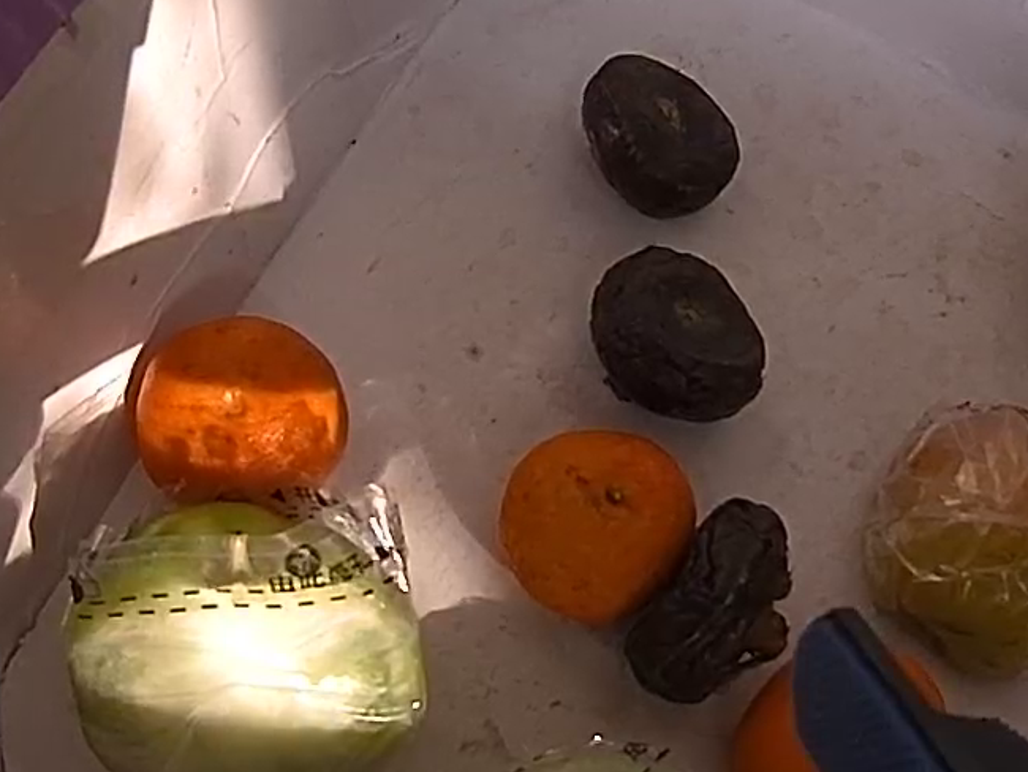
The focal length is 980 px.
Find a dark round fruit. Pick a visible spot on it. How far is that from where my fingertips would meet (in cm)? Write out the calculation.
Where the fingertips would meet: pixel (394, 606), depth ≈ 13.1 cm
Dark round fruit: pixel (677, 344), depth ≈ 19.5 cm
Ahead = object depth - fingertip depth = 19.5 - 13.1 = 6.4 cm
Right of the fingertips ≈ 5.8 cm
Down from the fingertips ≈ -3.6 cm
Total distance = sqrt(ahead^2 + right^2 + down^2) = sqrt(6.4^2 + 5.8^2 + (-3.6)^2) = 9.4 cm
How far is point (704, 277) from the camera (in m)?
0.205
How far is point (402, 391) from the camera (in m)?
0.218
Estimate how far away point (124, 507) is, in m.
0.205
